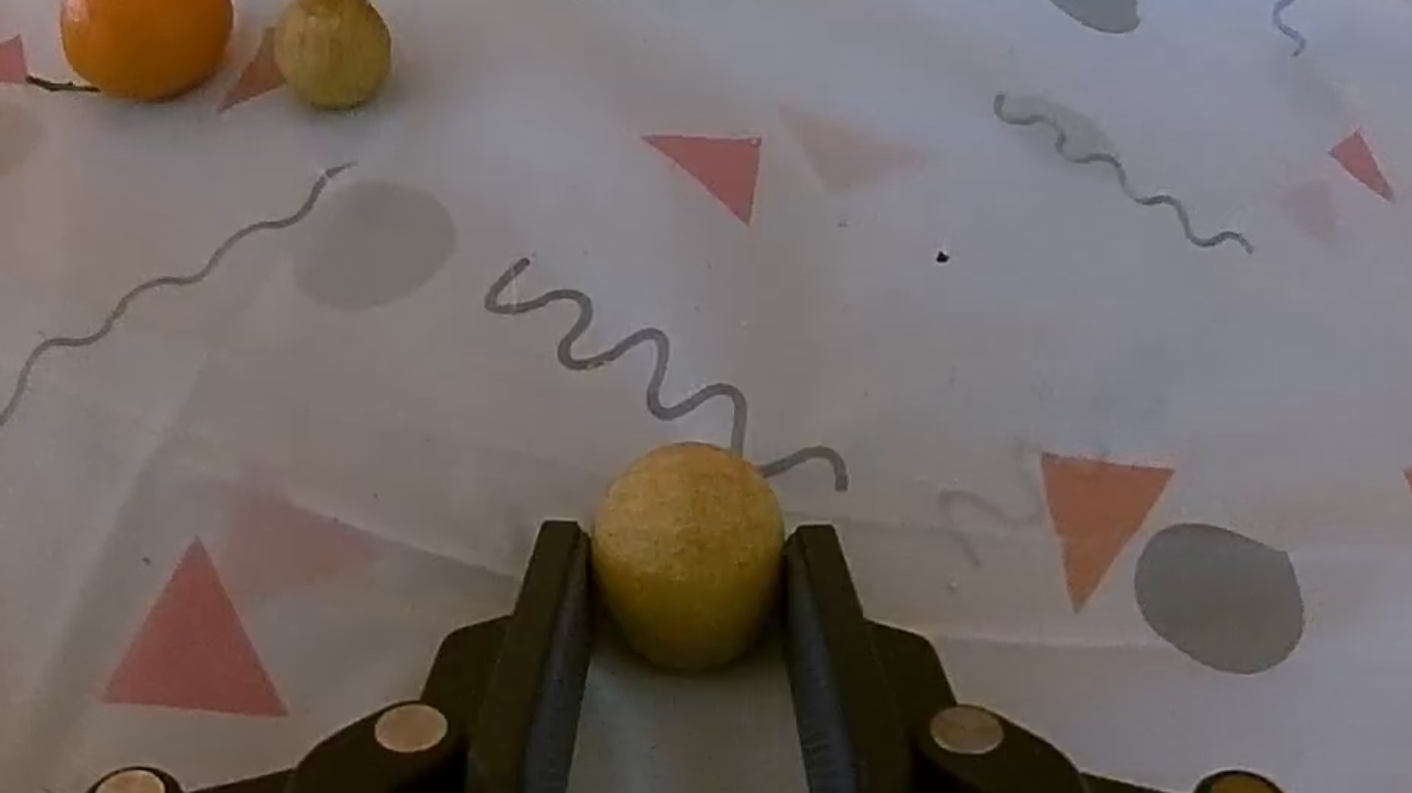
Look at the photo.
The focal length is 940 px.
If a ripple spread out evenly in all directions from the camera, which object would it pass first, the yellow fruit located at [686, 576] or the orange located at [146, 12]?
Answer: The yellow fruit
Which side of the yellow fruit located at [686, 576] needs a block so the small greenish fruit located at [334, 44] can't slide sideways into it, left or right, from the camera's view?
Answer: Left
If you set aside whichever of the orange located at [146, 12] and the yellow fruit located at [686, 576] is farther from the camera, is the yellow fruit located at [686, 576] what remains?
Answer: Yes
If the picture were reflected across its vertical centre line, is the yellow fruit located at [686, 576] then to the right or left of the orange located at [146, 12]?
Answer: Left
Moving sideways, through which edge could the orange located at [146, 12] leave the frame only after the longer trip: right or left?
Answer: Right
